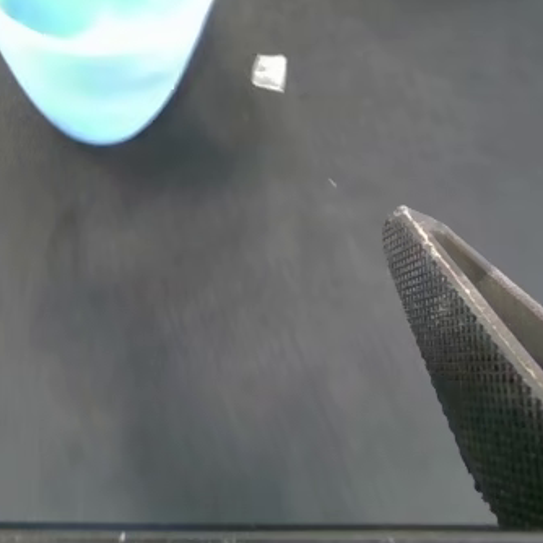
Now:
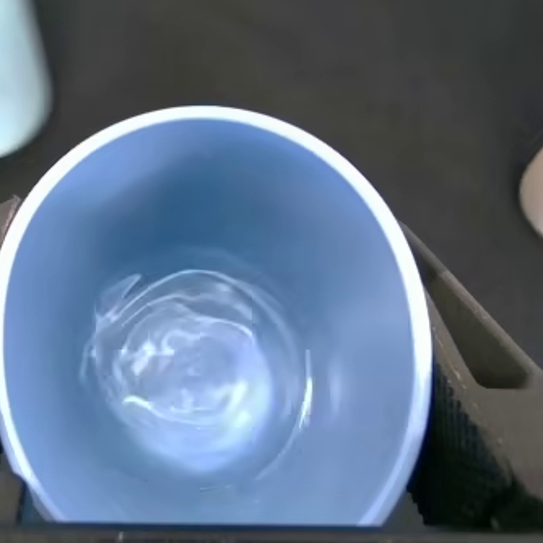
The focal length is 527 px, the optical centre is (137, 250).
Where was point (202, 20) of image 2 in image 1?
out of view
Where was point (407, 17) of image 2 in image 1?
out of view
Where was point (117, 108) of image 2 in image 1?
out of view
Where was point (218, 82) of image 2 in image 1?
out of view
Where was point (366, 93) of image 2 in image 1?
out of view
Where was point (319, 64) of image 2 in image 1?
out of view
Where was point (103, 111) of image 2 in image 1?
out of view
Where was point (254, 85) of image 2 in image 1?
out of view
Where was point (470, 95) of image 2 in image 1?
out of view
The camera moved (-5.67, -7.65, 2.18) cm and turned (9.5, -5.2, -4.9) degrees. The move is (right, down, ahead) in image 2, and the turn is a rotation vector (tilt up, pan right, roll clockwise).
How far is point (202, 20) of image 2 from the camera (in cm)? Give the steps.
Match in image 1: out of view, so can't triangulate
Estimated depth ≈ 28.5 cm
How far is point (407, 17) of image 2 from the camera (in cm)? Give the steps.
Match in image 1: out of view, so can't triangulate
Estimated depth ≈ 28.0 cm
